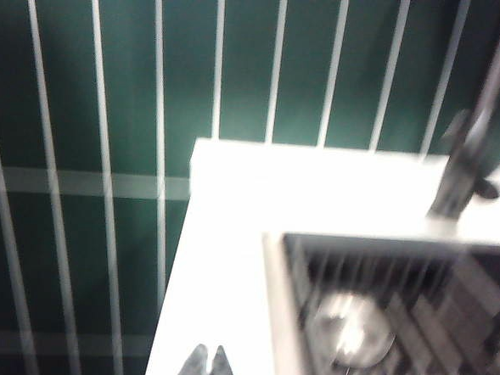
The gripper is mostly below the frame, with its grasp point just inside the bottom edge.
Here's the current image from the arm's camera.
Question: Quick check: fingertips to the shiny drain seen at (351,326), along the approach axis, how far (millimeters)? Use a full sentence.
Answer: In the gripper's forward direction, the gap from the tips to the shiny drain seen at (351,326) measures 228 millimeters.

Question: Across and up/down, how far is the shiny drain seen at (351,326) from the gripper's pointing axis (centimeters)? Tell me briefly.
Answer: You'd move 11 centimeters right and 23 centimeters down.

